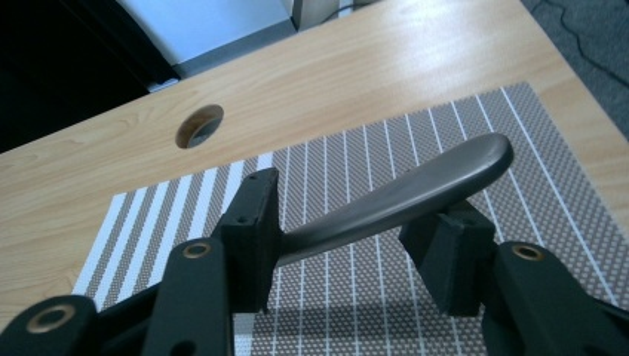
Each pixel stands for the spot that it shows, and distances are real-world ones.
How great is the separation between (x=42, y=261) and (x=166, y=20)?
1.70m

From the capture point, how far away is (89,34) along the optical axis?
1.14 m

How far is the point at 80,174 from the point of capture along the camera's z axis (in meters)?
0.31

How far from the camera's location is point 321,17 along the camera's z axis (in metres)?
1.56

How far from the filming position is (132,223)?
23.1 cm

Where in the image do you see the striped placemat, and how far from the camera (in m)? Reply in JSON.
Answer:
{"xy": [399, 153], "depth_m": 0.171}

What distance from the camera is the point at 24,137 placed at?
4.076 ft

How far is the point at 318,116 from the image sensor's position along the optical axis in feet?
0.70

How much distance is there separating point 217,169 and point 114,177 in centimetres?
11.8

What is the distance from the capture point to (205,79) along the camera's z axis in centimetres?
31.5

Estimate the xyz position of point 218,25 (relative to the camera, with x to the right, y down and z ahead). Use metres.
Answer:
(-0.478, -0.763, 1.616)

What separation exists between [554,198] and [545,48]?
0.303 ft

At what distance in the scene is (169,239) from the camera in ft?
0.67

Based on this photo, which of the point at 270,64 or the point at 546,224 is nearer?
the point at 546,224

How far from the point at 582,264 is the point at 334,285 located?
0.305 ft

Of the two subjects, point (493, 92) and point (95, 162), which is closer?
point (493, 92)

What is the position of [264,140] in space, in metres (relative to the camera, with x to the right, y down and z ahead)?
(-0.034, -0.026, 0.223)

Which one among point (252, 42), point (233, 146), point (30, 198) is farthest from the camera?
point (252, 42)
